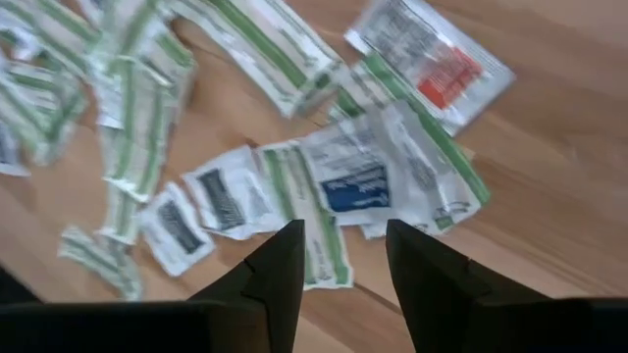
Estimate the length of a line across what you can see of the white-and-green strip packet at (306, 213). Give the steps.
Physical size ≈ 8.3 cm
Endpoints: (281, 143), (332, 287)
Apparent size = sqrt((332 - 281)^2 + (287 - 143)^2) = 153 px
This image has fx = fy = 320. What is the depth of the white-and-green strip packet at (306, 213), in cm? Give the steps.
Distance = focal length * physical size / apparent size = 320 * 8.3 / 153 = 17.4 cm
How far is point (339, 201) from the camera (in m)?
0.156
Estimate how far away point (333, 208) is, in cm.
15.9
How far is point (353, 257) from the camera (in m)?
0.167
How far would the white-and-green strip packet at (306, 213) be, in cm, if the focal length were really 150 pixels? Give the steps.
Distance = focal length * physical size / apparent size = 150 * 8.3 / 153 = 8.1 cm
